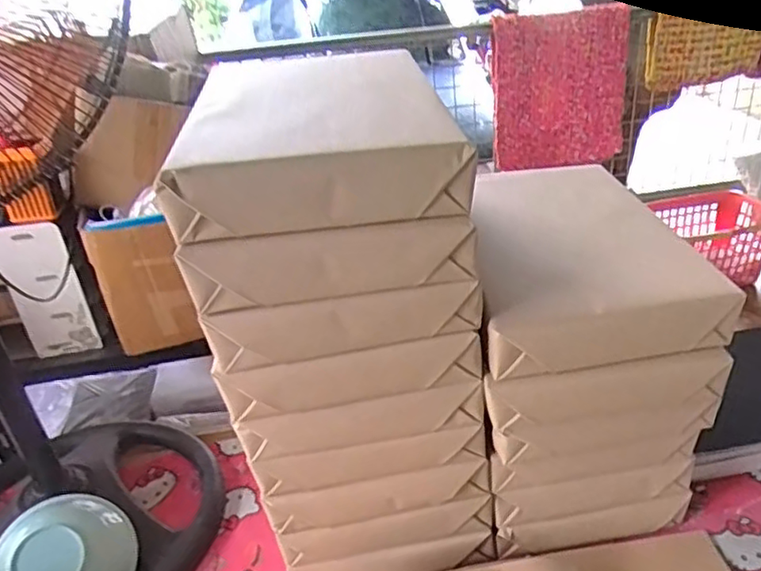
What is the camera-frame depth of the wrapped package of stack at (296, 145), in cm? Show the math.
Edges: (155, 183), (475, 151)
Physical size across the line of sight ≈ 33.8 cm
Apparent size = √((475 − 155)² + (183 − 151)²) = 322 px
Focal length ≈ 630 px
Depth = focal length × physical size ÷ apparent size = 630 × 33.8 ÷ 322 = 66.1 cm
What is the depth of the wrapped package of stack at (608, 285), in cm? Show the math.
Edges: (482, 295), (744, 295)
Physical size across the line of sight ≈ 32.1 cm
Apparent size = 744 − 482 = 262 px
Depth = focal length × physical size ÷ apparent size = 630 × 32.1 ÷ 262 = 77.2 cm
